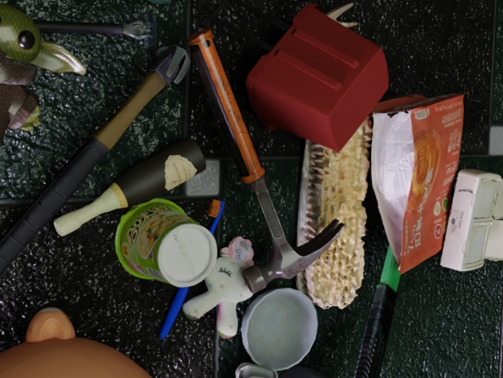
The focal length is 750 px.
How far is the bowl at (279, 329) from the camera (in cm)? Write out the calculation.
Opposite edges: (279, 288), (279, 371)
Real size parallel to the image plane ≈ 10.7 cm
Size in pixels = 371 - 288 = 83 px
Distance from the camera = focal length · real size / size in pixels = 750 · 10.7 / 83 = 96.7 cm
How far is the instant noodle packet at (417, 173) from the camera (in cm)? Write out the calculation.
Opposite edges: (417, 96), (411, 268)
Real size parallel to the image plane ≈ 23.0 cm
Size in pixels = √((417 - 411)² + (268 - 96)²) = 172 px
Distance from the camera = focal length · real size / size in pixels = 750 · 23.0 / 172 = 100.3 cm
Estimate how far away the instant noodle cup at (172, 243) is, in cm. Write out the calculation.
Opposite edges: (114, 243), (216, 243)
Real size parallel to the image plane ≈ 11.6 cm
Size in pixels = 216 - 114 = 102 px
Distance from the camera = focal length · real size / size in pixels = 750 · 11.6 / 102 = 85.3 cm
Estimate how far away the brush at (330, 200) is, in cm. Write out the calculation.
Opposite edges: (354, 132), (346, 307)
Real size parallel to the image plane ≈ 23.0 cm
Size in pixels = √((354 - 346)² + (307 - 132)²) = 175 px
Distance from the camera = focal length · real size / size in pixels = 750 · 23.0 / 175 = 98.6 cm
